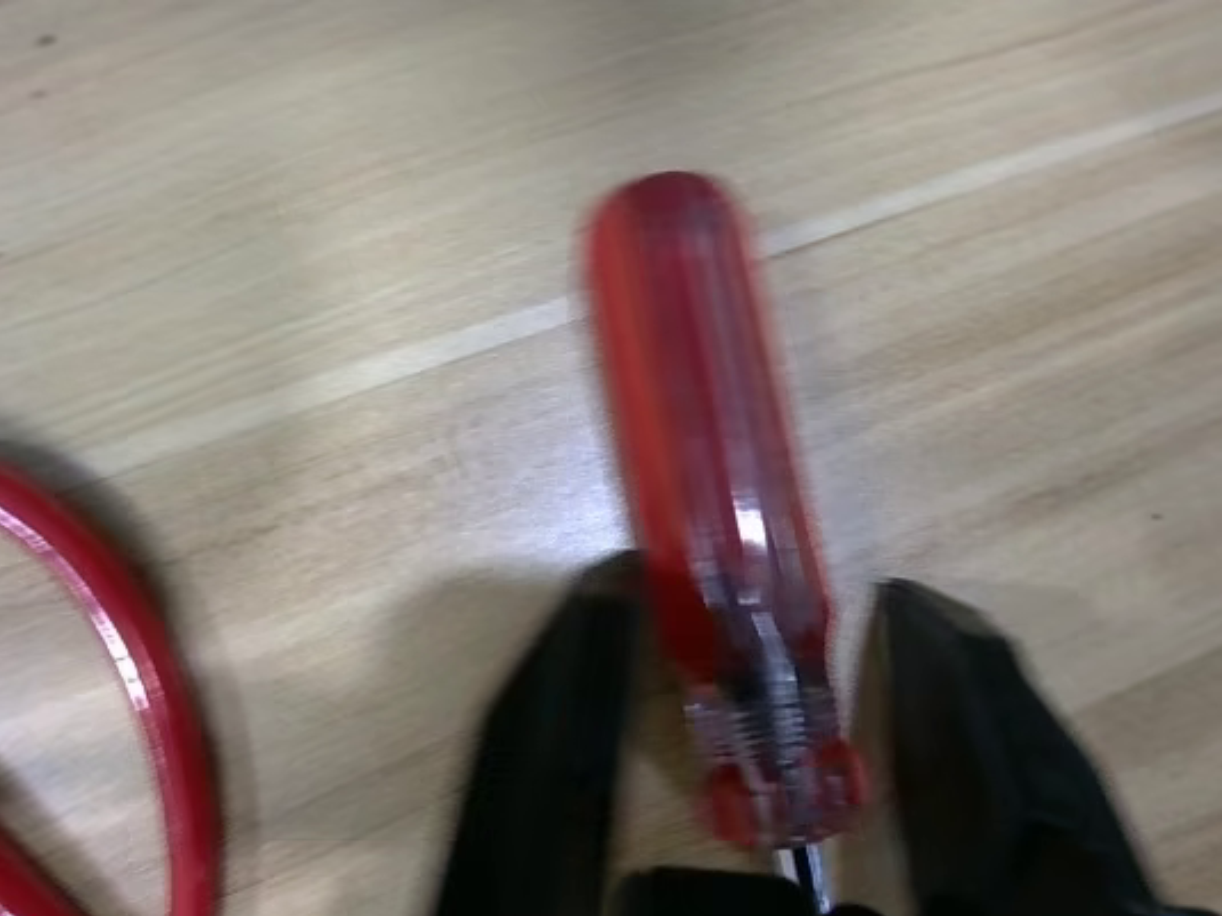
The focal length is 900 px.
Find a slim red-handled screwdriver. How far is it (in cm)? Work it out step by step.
Pixel: (720, 583)
Opposite edges: (642, 179), (795, 849)
Size in pixels = √((795 - 642)² + (849 - 179)²) = 687 px
Physical size ≈ 8.2 cm
Distance from the camera = focal length × physical size / size in pixels = 900 × 8.2 / 687 = 10.7 cm
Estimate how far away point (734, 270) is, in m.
0.11
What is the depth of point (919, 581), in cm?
12.4
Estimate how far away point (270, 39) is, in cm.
13.1
